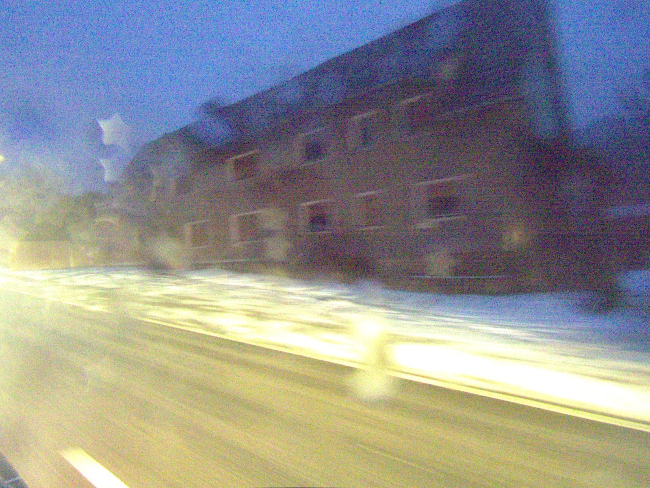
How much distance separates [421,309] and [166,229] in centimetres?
1904

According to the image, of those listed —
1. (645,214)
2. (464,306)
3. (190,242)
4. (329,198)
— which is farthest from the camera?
(645,214)

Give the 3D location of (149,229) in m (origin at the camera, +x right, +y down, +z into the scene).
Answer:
(-11.17, -0.88, 25.16)

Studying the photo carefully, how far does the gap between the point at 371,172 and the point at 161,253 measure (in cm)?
1560

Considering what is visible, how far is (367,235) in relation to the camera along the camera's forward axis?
1523 cm

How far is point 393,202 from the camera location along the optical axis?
14588mm

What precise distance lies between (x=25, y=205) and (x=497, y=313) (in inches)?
3178

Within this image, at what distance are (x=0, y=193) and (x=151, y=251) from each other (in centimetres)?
6670

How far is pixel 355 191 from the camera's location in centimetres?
1552

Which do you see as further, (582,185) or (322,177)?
(322,177)

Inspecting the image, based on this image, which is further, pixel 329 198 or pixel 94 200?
pixel 94 200

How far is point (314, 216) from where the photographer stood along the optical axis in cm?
1711

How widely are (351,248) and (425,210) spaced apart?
322cm

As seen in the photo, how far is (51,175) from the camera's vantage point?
72.7 m

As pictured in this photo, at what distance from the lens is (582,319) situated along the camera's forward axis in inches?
304

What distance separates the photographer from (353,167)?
51.1 feet

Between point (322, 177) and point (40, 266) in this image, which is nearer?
point (322, 177)

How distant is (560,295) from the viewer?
1033 cm

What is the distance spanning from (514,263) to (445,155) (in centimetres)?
392

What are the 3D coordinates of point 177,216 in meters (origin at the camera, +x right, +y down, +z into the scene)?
(-8.58, -1.53, 23.16)

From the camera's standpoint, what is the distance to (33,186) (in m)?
68.1

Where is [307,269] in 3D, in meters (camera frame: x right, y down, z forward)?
(-0.75, 1.06, 17.17)

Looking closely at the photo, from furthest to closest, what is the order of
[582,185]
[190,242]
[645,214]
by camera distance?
[645,214] → [190,242] → [582,185]
